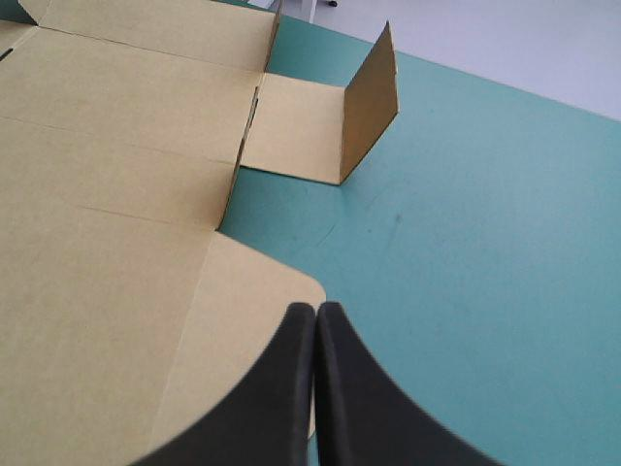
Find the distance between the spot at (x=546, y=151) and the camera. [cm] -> 58.9 cm from the camera.
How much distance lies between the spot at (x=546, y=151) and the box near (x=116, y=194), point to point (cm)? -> Straight line: 49.0 cm.
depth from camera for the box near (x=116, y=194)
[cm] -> Close to 41.8 cm.
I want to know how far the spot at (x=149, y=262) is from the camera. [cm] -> The depth is 37.6 cm.
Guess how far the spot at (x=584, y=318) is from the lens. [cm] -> 41.8 cm.
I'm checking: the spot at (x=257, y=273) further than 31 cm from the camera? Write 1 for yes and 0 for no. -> 1
